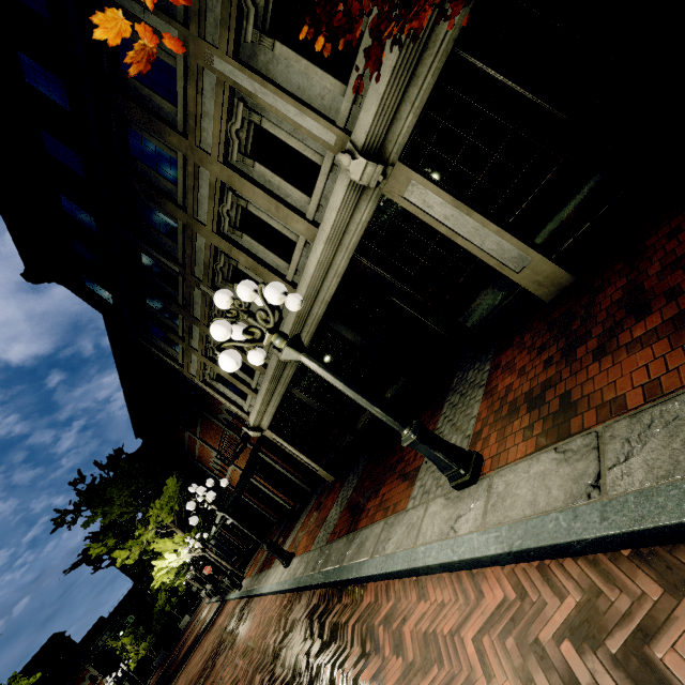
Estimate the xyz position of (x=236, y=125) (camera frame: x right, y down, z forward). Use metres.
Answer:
(-1.82, -3.70, 5.84)

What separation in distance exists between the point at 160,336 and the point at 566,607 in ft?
42.9

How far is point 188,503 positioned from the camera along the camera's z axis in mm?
9859

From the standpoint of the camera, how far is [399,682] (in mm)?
3105

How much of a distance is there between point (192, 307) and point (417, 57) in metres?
8.19

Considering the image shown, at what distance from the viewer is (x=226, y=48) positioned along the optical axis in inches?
200

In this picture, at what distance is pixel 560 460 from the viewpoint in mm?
2826

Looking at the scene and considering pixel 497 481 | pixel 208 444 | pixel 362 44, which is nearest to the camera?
pixel 497 481

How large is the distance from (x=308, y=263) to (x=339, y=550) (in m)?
5.55

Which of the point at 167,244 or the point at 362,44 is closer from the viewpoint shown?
the point at 362,44

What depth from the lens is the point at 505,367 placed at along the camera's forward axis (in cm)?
504

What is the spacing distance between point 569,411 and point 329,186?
486 cm

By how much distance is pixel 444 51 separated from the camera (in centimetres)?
394

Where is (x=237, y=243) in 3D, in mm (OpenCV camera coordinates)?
(-2346, -2203, 7621)

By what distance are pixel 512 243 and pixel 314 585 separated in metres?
7.11

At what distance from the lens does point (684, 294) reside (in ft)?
9.14

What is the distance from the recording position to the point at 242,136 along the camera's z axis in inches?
235

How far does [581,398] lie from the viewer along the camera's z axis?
3119 mm

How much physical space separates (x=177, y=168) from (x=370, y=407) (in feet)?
21.8

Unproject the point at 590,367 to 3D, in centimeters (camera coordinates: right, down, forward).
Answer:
(237, 24, 328)

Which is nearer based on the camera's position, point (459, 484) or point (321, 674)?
point (459, 484)

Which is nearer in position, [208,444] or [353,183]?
[353,183]

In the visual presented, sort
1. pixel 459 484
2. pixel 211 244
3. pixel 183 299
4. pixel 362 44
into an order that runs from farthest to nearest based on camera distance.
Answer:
1. pixel 183 299
2. pixel 211 244
3. pixel 362 44
4. pixel 459 484
